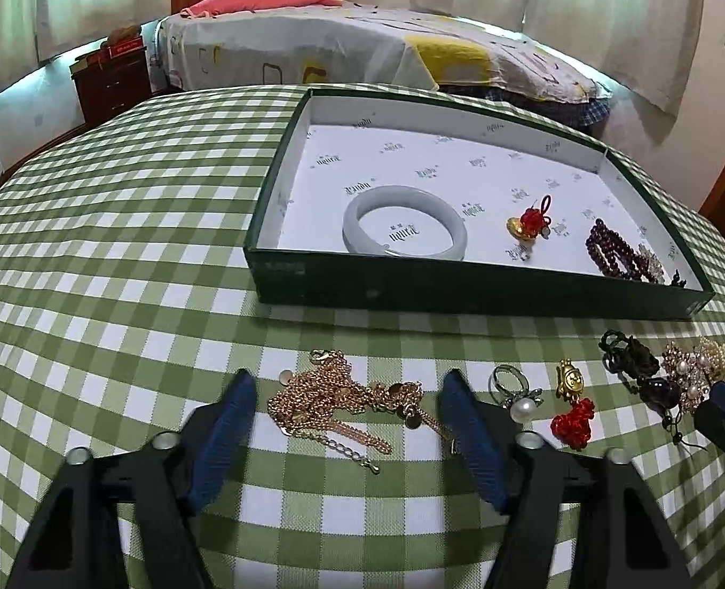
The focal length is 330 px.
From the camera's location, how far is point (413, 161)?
238 millimetres

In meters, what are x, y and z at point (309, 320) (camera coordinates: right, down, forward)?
(-0.023, 0.011, 0.143)

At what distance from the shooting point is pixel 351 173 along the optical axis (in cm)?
21.7

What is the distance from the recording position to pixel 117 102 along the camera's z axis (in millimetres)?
1240

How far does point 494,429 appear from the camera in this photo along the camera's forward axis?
0.271 feet

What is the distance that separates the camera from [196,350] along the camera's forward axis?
0.127 meters

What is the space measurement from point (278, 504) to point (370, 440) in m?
0.041

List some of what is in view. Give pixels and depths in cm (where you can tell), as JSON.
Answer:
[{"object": "pearl ring", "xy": [513, 394]}, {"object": "tangled gold chain", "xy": [346, 403]}, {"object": "red knot", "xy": [572, 430], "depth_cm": 11.2}, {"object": "worktop", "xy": [83, 279], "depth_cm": 14.2}, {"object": "pale jade bangle", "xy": [403, 226]}]

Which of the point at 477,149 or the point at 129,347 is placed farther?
the point at 477,149

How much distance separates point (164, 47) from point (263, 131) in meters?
1.848

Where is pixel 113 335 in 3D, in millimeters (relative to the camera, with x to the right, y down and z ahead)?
(-119, 20, 125)

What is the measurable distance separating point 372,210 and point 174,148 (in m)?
0.193

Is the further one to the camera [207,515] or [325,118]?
[325,118]

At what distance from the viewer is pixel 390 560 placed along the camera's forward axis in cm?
8.5

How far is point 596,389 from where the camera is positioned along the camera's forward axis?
13.1 cm

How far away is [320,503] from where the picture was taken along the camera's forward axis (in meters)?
0.096

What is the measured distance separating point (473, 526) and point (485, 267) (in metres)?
0.100
